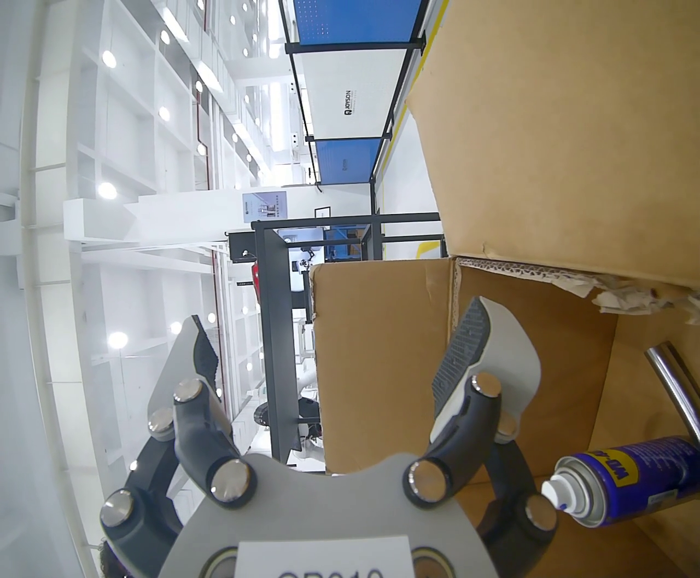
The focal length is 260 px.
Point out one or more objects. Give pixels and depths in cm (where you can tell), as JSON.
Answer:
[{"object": "white panel", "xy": [356, 72], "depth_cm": 229.7}, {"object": "blue spray can", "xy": [640, 475]}]

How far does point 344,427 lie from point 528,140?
0.845ft

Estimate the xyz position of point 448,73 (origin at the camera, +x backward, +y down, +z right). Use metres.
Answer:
(-0.130, -0.115, 0.057)

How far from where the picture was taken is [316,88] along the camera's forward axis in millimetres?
2453

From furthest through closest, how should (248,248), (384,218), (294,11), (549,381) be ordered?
(248,248) → (294,11) → (384,218) → (549,381)

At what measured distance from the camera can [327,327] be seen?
0.775ft

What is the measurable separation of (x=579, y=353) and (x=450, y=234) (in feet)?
0.53

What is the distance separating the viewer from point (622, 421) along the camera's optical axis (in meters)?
0.22

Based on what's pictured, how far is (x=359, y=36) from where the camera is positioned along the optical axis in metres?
1.97

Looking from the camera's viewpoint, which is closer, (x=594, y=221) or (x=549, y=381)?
(x=594, y=221)

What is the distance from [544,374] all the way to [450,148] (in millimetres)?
207

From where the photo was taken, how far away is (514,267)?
0.452 ft

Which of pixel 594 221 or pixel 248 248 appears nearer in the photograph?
pixel 594 221

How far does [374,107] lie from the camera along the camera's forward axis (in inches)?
108.46

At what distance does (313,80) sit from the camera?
92.75 inches

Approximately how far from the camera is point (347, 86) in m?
2.46

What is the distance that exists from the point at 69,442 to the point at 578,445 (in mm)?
4729

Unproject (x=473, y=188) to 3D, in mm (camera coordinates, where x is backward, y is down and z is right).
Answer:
(-143, -57, 74)
